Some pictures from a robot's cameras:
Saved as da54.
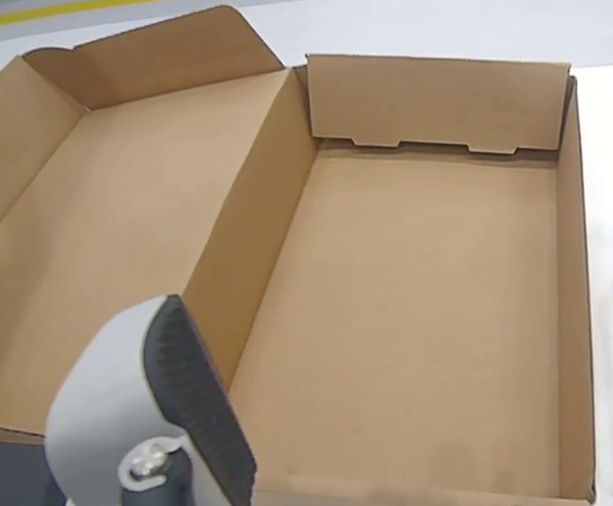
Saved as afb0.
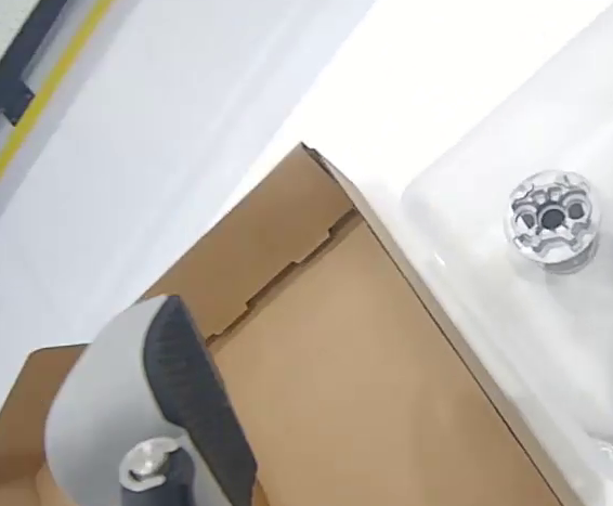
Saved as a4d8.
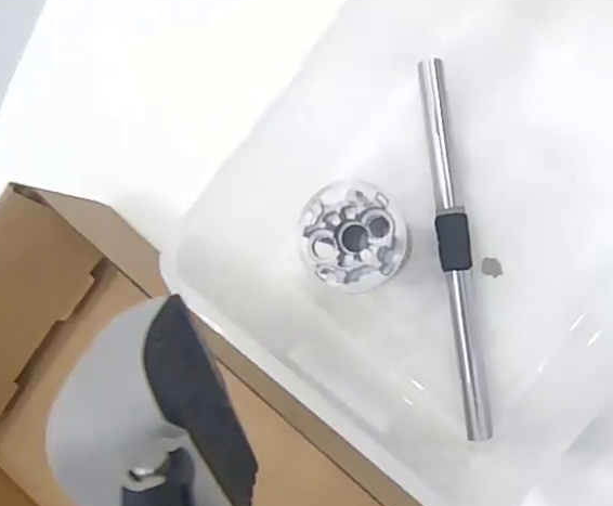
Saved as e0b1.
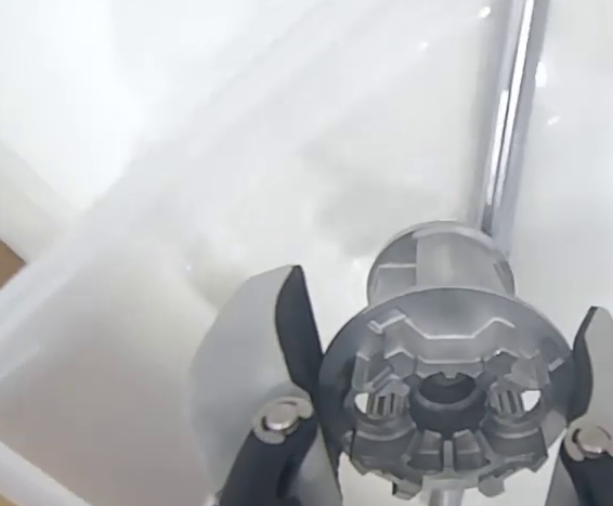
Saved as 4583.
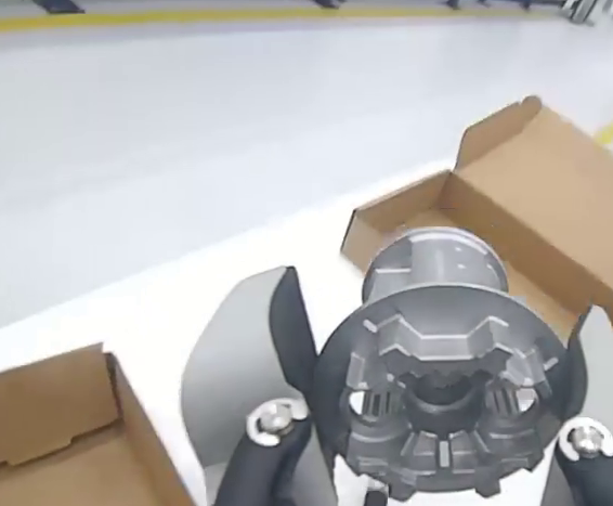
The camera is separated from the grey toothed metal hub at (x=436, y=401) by 11.2 cm.
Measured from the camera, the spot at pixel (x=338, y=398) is 11.2 cm away.
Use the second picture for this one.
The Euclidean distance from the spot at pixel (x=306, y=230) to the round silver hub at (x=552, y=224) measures 19.6 cm.
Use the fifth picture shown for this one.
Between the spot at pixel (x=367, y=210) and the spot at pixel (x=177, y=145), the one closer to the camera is the spot at pixel (x=367, y=210).
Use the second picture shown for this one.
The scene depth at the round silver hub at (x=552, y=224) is 28.3 cm.
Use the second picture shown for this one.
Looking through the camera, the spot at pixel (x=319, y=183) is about 40.2 cm away.
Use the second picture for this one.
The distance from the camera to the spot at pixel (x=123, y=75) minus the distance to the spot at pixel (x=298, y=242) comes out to 112.5 cm.
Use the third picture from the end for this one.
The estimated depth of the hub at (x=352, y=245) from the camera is 27.0 cm.
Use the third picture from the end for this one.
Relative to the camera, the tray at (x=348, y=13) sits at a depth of 28.2 cm.
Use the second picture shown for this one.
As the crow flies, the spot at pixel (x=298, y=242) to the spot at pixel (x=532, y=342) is 19.8 cm.
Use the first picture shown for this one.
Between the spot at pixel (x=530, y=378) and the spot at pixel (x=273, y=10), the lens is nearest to the spot at pixel (x=530, y=378).
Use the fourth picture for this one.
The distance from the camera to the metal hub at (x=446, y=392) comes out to 11.0 cm.
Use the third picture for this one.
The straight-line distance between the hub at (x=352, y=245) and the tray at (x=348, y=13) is 12.0 cm.
